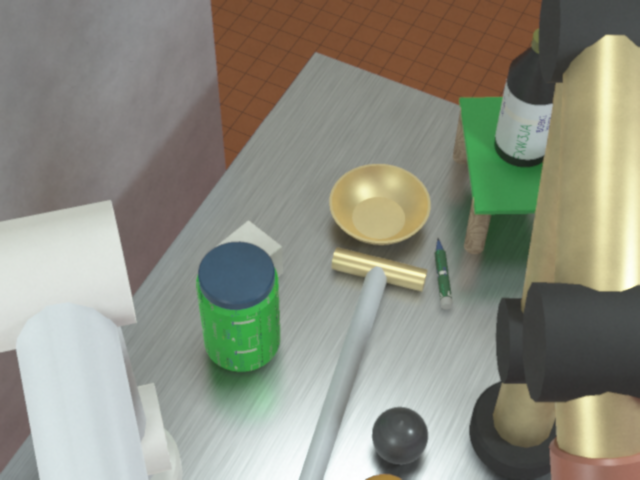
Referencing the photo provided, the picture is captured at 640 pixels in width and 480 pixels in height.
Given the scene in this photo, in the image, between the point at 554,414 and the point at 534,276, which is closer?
the point at 534,276

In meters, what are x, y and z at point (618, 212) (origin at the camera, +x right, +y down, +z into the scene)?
(0.201, -0.019, 0.750)

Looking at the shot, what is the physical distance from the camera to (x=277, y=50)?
8.880ft

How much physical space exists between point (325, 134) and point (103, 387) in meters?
0.797

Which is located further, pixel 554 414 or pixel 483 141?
pixel 483 141

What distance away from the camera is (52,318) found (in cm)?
70.8

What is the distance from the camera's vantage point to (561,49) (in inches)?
31.87

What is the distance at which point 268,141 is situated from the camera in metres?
1.445

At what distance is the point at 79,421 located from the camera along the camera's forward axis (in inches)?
27.24

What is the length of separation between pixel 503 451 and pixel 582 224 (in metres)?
0.456

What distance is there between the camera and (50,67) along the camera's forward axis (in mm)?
1281

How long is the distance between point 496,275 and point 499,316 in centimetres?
26.8

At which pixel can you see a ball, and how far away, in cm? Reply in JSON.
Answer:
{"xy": [400, 435], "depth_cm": 113.3}

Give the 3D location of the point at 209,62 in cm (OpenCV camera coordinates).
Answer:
(-16.5, -26.6, 166.6)

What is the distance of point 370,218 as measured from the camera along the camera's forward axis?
136.6 centimetres

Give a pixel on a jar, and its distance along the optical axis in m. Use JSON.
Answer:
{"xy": [239, 305], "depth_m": 1.134}

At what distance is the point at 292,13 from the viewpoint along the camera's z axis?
9.140 feet

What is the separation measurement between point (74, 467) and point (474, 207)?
69.2cm

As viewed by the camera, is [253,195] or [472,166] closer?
[472,166]
